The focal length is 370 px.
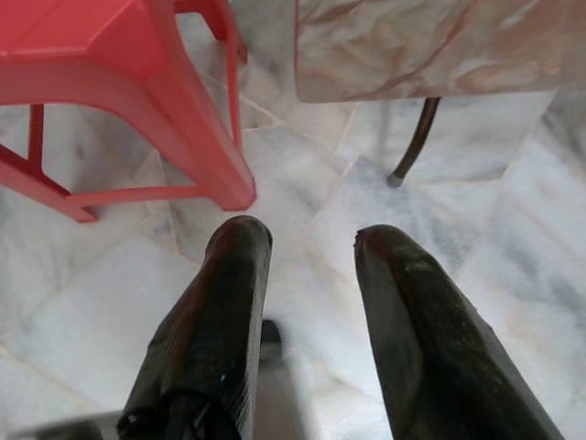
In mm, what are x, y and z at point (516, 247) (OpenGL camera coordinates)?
(425, -59, -668)

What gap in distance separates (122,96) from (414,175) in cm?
55.0

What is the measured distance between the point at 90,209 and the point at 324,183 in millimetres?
417

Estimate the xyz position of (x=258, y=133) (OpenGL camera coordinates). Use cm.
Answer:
(-5.6, 15.7, -69.4)

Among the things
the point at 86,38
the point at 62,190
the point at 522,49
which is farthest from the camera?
the point at 62,190

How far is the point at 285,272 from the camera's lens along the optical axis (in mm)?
656

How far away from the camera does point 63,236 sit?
662mm

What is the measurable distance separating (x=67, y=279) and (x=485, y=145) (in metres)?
0.82

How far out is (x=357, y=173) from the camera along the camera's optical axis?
2.246ft

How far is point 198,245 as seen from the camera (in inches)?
25.99

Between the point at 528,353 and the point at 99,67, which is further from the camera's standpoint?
the point at 528,353

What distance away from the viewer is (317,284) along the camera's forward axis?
0.65m

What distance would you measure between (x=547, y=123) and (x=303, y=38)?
637 millimetres

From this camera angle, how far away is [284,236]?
0.67 metres

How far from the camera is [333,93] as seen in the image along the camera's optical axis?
1.359 ft

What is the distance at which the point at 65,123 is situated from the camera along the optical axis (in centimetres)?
69.2

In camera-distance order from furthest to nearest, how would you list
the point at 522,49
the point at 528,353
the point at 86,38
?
the point at 528,353
the point at 522,49
the point at 86,38

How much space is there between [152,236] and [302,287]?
0.29 metres

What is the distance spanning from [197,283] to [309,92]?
0.37 metres

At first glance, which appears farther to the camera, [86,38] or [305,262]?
[305,262]

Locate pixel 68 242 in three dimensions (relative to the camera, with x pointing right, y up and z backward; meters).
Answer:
(-0.399, -0.048, -0.660)

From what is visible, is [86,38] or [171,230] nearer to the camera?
[86,38]

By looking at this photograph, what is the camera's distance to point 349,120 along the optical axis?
69.9 centimetres
